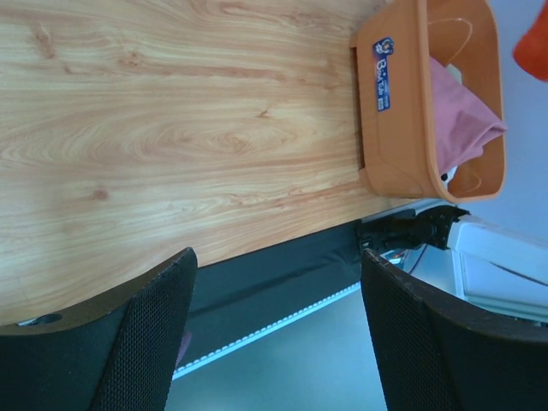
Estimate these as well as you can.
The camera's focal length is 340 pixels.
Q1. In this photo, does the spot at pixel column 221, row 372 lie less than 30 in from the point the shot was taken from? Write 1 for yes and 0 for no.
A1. 1

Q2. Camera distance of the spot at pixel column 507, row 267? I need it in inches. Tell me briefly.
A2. Close to 19.6 in.

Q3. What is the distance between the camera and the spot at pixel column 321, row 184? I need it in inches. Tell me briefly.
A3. Around 23.4 in.

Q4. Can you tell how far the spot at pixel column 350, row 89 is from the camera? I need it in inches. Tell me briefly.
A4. Its depth is about 25.4 in.

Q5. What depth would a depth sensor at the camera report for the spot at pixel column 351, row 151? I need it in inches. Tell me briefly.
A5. Looks like 25.3 in.

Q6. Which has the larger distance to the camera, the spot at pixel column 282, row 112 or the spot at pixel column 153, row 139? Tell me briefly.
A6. The spot at pixel column 282, row 112 is further away.

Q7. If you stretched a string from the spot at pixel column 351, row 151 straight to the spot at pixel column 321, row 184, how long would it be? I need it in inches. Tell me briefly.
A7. Looks like 4.1 in.

